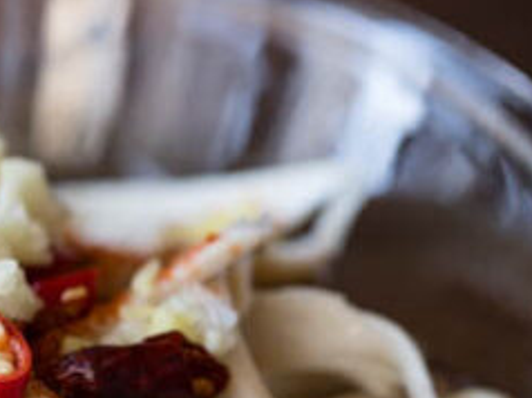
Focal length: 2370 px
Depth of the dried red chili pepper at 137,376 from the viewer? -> 28.1cm
